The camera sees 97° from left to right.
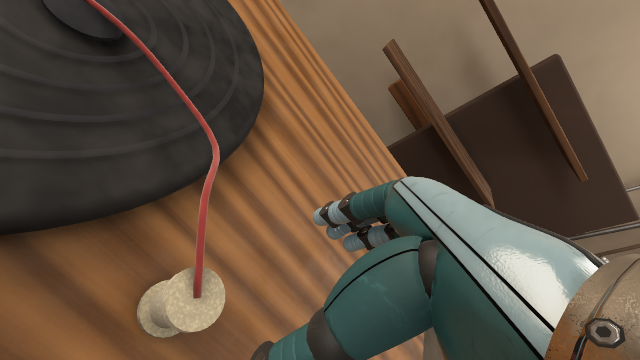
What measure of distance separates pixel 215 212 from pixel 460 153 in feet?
3.941

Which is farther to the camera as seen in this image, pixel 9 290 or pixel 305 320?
pixel 305 320

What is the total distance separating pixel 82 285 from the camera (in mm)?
205

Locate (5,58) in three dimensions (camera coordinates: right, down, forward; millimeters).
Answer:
(-228, -88, 205)

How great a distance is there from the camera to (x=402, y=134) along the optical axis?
1738 millimetres

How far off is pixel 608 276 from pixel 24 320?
0.913ft

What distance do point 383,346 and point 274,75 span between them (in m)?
0.484

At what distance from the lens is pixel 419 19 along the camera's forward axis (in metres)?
1.393

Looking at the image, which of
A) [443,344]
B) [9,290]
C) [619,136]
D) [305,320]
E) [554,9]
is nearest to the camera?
[443,344]

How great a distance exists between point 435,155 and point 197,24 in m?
1.343

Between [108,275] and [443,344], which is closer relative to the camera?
[443,344]

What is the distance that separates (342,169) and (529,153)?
4.003 feet

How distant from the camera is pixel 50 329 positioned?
0.608 feet

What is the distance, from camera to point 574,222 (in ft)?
4.639

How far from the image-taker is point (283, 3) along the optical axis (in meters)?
1.566

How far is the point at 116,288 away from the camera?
0.716 feet

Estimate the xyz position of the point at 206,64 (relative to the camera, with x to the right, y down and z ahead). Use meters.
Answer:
(-0.140, -0.142, 0.349)

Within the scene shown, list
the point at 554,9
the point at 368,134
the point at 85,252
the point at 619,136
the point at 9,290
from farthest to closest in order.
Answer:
the point at 619,136, the point at 554,9, the point at 368,134, the point at 85,252, the point at 9,290

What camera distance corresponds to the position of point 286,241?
1.181 ft

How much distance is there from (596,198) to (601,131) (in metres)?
0.342

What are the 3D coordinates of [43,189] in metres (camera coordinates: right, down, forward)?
(-0.186, 0.006, 0.191)

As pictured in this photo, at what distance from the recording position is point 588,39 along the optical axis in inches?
48.23

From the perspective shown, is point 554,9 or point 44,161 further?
point 554,9
